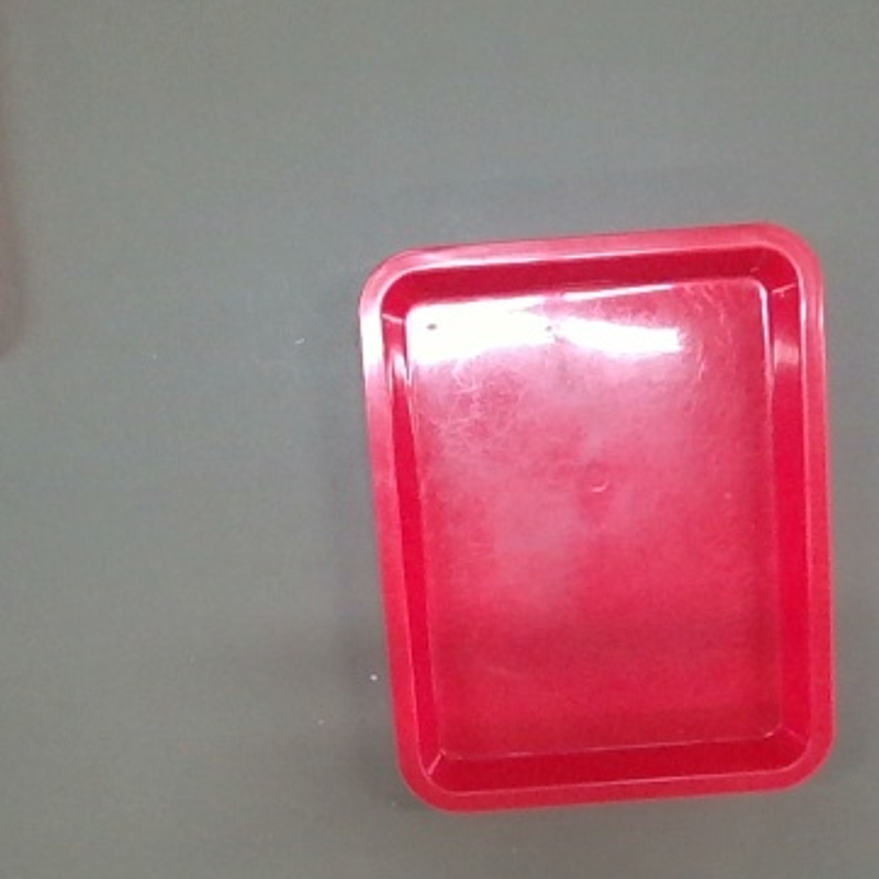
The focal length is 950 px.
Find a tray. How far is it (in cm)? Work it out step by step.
Pixel: (595, 410)
Opposite edges: (585, 239), (628, 797)
Size in pixels = sqrt((628 - 585)**2 + (797 - 239)**2) = 560 px
Real size ~ 33.0 cm
Depth = focal length * real size / size in pixels = 950 * 33.0 / 560 = 56.0 cm
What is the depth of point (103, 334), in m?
0.563
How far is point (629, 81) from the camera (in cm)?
54.3
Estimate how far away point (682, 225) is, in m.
0.555
